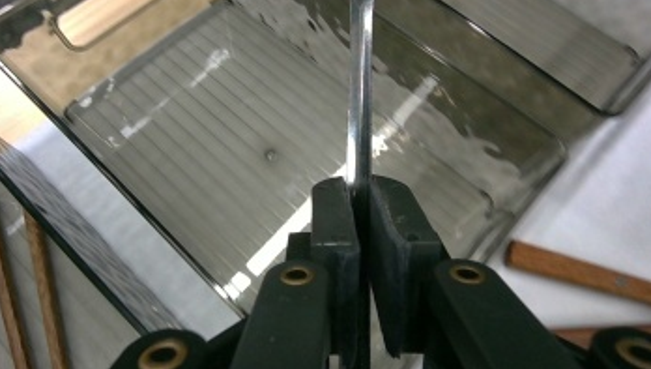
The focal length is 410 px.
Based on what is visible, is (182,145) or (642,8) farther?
(642,8)

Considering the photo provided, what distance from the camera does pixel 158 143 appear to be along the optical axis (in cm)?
26.4

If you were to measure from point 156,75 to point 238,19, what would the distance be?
7.6 centimetres

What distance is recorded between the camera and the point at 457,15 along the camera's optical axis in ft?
0.701

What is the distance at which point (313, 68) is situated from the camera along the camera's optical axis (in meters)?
0.292

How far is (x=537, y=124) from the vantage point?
0.629 ft

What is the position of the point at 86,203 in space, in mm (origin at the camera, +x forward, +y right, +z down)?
(248, -147, 11)

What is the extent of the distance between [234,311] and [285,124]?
123mm

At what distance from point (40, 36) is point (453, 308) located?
10.47 inches

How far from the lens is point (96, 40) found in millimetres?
258

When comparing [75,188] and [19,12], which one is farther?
[75,188]

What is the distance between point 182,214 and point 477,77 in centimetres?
19.1

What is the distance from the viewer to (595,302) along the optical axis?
0.236 m

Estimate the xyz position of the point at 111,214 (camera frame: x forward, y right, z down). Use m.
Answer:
(0.245, -0.131, 0.018)

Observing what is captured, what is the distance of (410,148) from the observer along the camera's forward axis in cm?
26.9

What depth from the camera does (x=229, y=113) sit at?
0.275 meters

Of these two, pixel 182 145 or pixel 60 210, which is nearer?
pixel 60 210
